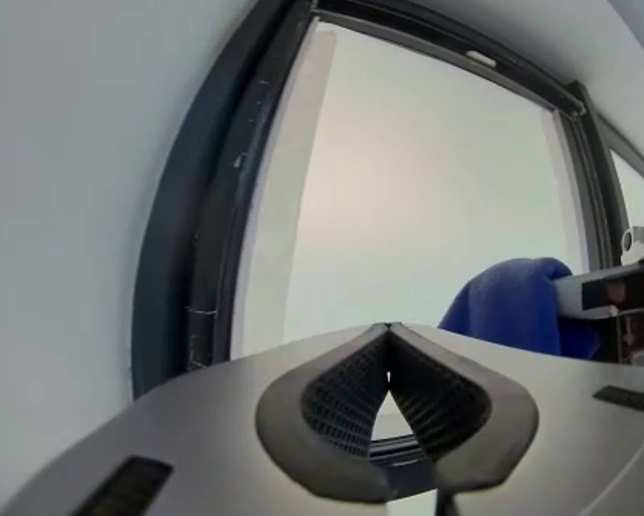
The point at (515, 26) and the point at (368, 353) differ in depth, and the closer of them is the point at (368, 353).
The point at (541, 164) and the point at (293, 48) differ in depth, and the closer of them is the point at (293, 48).
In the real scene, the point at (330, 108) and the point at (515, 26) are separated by 56.7 cm, point to point.
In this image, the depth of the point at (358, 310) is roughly 34.7 cm.
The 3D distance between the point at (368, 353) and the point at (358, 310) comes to 25.7 cm.
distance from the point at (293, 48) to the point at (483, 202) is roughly 45.4 cm
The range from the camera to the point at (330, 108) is 36.0 cm.
